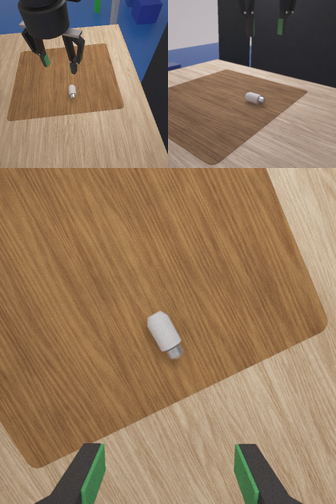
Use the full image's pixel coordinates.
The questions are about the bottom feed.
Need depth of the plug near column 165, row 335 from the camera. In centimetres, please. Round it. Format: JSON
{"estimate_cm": 27}

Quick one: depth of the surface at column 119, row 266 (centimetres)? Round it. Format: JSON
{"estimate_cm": 29}

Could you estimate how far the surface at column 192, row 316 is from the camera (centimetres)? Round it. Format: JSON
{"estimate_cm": 30}

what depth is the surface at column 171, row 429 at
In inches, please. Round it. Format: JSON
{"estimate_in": 13}

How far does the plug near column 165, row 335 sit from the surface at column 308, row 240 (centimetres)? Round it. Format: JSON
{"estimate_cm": 18}

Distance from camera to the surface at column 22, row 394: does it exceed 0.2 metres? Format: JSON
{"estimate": true}

